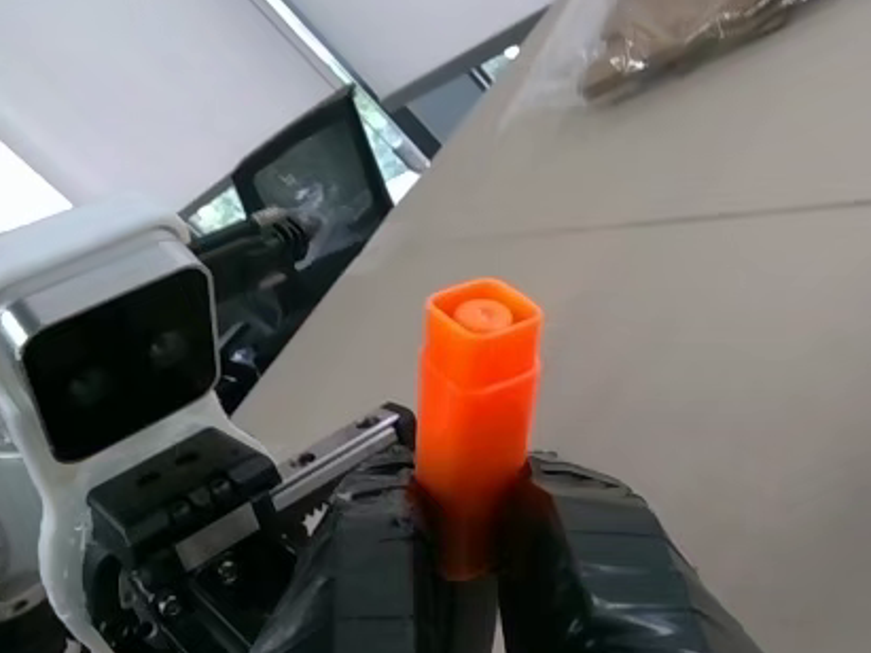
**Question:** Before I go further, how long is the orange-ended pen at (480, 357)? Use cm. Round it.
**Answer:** Roughly 3 cm.

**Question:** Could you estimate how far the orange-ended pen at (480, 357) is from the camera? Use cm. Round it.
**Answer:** Roughly 8 cm.

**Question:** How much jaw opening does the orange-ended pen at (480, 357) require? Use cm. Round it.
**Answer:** Roughly 1 cm.

